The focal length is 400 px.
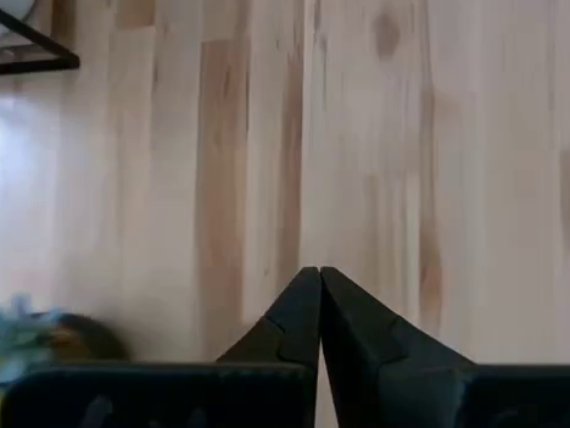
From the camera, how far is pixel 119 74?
35.0 cm

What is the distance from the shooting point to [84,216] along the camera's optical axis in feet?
1.138

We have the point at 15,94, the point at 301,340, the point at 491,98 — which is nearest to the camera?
the point at 301,340

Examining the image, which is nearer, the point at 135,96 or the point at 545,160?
the point at 545,160

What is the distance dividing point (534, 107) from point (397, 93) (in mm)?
95

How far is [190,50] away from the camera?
1.104ft

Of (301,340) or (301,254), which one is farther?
(301,254)

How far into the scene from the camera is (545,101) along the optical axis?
27.5cm

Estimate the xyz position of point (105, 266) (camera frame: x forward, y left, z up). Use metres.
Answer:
(0.339, 0.155, -0.045)

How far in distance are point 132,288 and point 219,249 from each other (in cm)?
8.5

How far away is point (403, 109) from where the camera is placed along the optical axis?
0.296 m

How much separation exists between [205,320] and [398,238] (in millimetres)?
165

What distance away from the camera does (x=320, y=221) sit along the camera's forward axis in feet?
0.995

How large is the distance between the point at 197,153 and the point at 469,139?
21.1 cm

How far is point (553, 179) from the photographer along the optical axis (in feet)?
0.889

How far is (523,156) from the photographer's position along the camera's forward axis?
276 millimetres

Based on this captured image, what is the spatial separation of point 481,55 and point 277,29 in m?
0.158

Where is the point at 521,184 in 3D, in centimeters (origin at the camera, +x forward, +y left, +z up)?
(27.5, -16.6, 2.0)

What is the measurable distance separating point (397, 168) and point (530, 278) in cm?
11.9

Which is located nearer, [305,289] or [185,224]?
[305,289]

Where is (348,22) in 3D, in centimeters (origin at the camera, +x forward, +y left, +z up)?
(30.9, -5.0, 15.0)

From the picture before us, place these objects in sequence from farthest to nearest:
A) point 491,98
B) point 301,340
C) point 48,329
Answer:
1. point 491,98
2. point 48,329
3. point 301,340

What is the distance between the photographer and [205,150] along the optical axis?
12.89 inches
